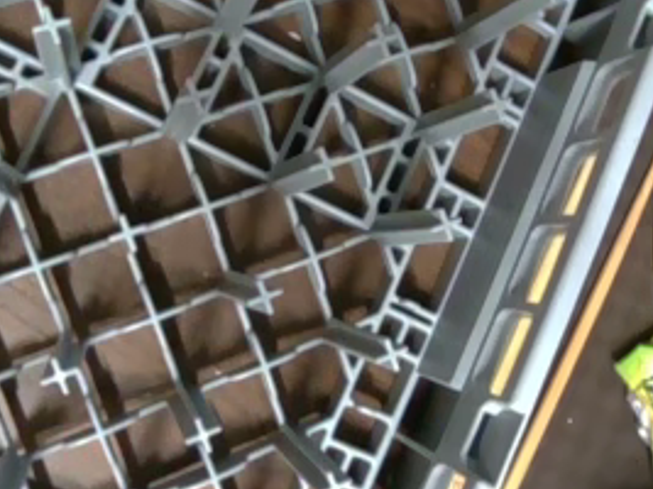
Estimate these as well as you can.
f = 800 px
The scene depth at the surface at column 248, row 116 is 37.1cm.
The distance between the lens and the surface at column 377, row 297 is 38.5cm.
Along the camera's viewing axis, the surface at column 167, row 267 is 36.1cm out.
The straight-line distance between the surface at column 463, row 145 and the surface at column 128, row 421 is 20.7cm.
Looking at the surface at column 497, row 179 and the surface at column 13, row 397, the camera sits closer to the surface at column 13, row 397.
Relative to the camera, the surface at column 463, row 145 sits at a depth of 39.8cm.
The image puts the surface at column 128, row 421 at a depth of 35.2cm.
